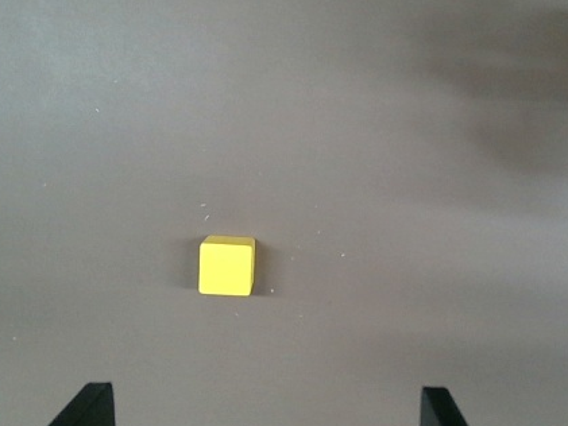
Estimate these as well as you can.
Q1. How far the fingers are from the yellow block at (227,258)? In mm, please. Number only.
A1. 328

